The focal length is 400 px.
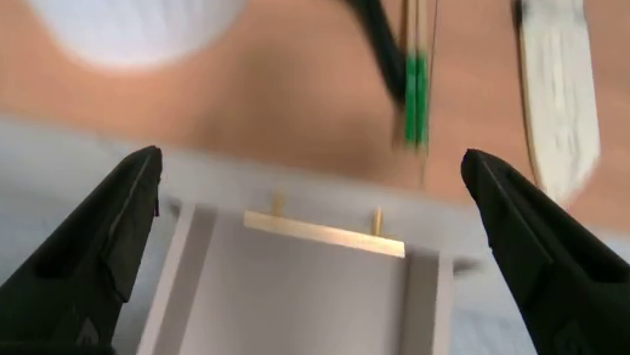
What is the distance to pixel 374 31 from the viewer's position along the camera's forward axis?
0.967ft

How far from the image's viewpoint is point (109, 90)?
27.0cm

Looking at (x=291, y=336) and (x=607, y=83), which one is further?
(x=291, y=336)

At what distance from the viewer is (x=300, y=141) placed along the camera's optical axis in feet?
0.89

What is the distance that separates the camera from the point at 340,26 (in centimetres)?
31.5

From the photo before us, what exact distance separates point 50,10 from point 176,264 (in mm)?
313

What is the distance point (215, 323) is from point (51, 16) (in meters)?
0.49

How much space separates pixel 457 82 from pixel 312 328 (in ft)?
1.46

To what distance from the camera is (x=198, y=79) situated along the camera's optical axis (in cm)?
28.0

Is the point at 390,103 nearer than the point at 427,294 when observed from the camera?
Yes

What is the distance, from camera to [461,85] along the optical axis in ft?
0.99

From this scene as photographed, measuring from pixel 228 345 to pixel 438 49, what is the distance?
1.633 feet

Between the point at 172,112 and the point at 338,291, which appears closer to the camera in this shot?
the point at 172,112

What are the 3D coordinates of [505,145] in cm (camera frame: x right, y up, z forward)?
(13.1, 2.3, 28.4)

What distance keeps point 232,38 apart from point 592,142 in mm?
267

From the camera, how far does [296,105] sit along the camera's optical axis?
11.08 inches

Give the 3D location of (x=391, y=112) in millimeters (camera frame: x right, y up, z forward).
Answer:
(54, 46, 287)

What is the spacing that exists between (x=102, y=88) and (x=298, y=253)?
443 mm

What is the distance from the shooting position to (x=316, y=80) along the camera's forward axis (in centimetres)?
29.1

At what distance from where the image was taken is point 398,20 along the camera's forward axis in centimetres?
32.7

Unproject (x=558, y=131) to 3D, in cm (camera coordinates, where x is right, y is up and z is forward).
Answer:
(16.5, 3.1, 28.3)
